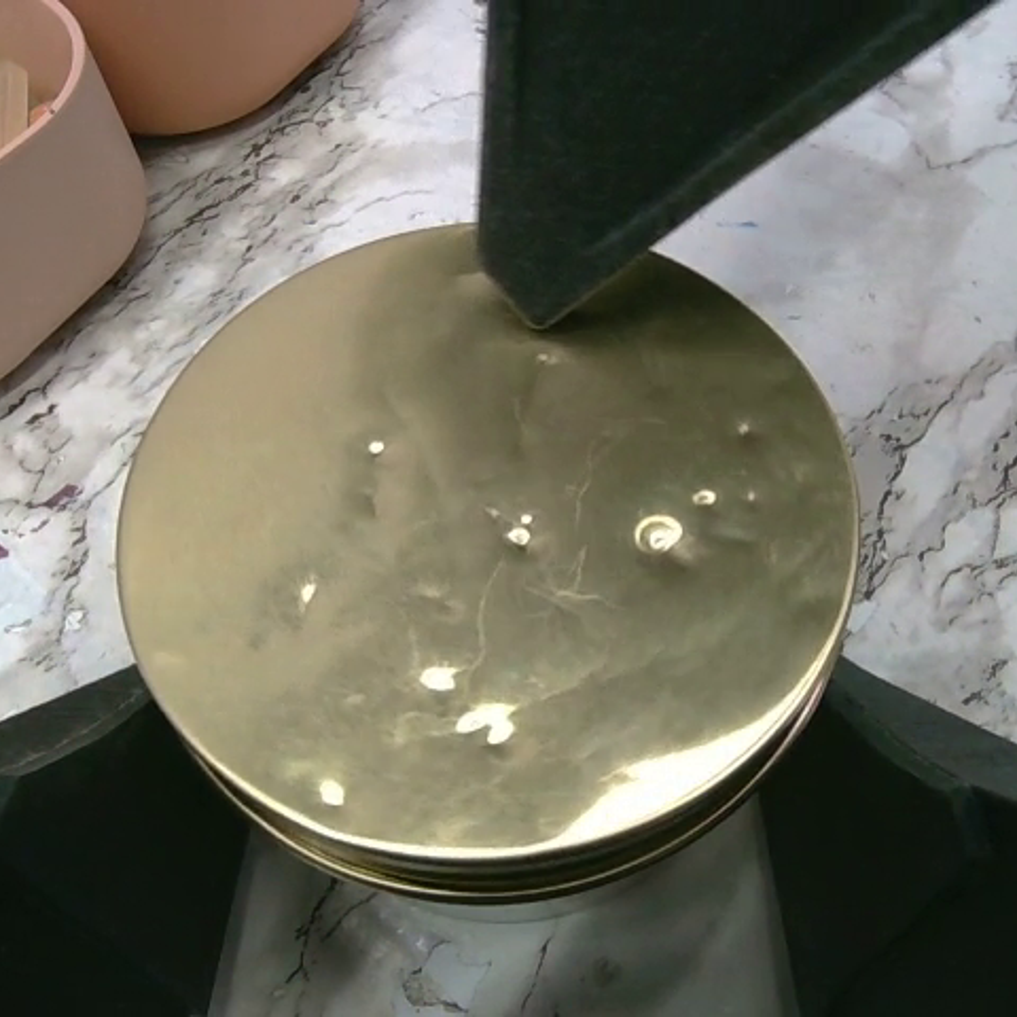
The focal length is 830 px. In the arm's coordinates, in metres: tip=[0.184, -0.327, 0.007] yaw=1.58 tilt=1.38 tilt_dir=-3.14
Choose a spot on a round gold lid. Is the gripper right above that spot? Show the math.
Round gold lid: pixel (484, 592)
Spot straight below the gripper: (507, 623)
Offset right in the picture ≈ 0.000 m
Offset up in the picture ≈ -0.021 m (measured in the arm's xy plane; from this camera angle, the point appears above the landing spot)
Picture right, in the arm's axes = (cos(yaw), sin(yaw)) = (cos(1.58), sin(1.58)) = (-0.009, 1.000)
Picture up, in the arm's axes = (-sin(yaw), cos(yaw)) = (-1.000, -0.009)
Move = offset right × picture right + offset up × picture up = 0.000 × (-0.009, 1.000) + (-0.021) × (-1.000, -0.009) = (0.021, 0.000) m
New position = tip + move = (0.184, -0.327) + (0.021, 0.000) = (0.205, -0.327) m
Distance to move = √(0.021² + 0.000²) = 0.021 m
Lined up (within 0.02 m)? 0.021 ≥ 0.02, so no
